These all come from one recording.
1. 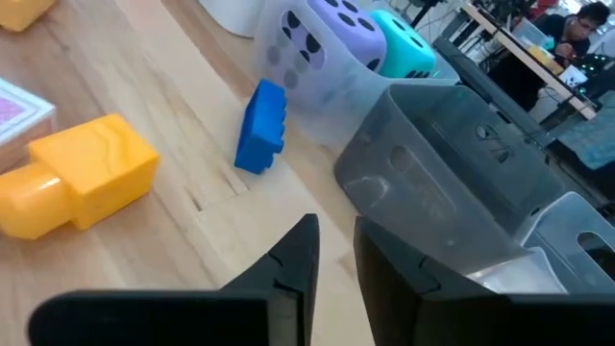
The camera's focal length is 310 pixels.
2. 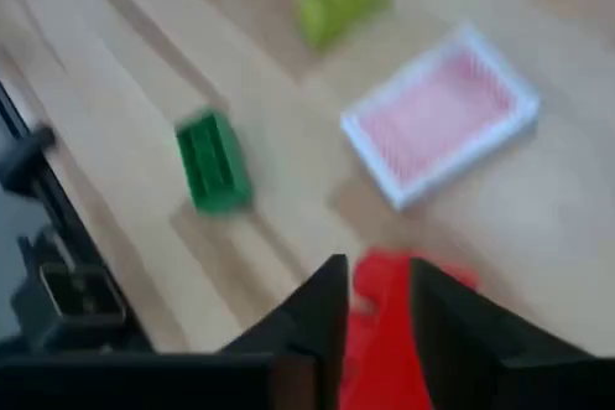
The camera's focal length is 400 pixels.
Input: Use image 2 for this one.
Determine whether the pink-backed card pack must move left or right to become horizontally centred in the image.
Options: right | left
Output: left
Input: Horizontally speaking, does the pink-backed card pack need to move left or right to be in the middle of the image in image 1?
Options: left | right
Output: right
